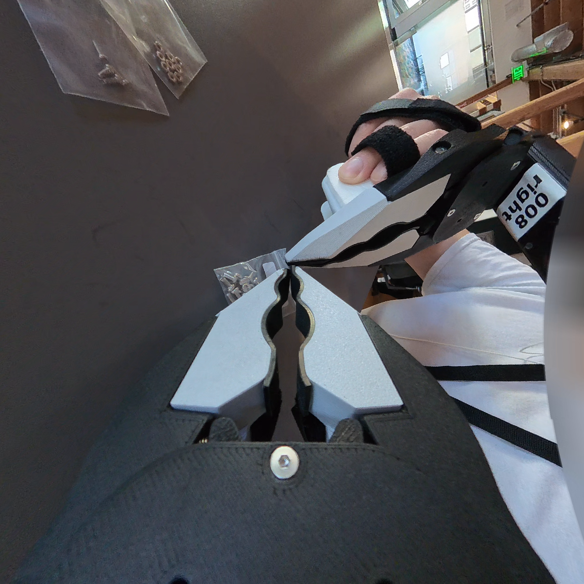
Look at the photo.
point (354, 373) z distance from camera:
73 millimetres
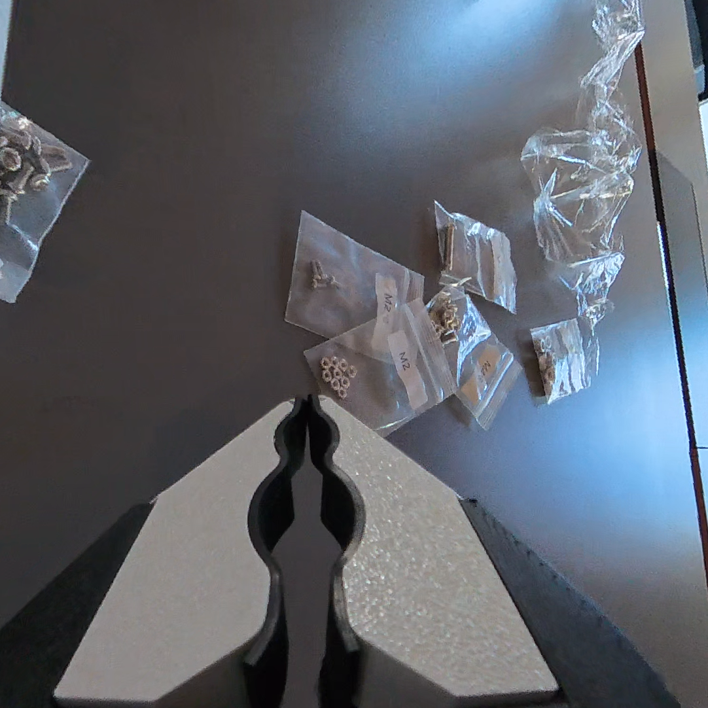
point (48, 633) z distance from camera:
63 millimetres
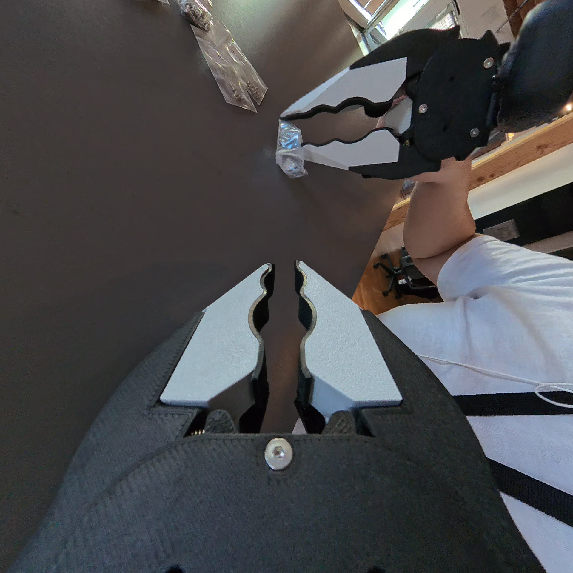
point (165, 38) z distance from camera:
171 millimetres
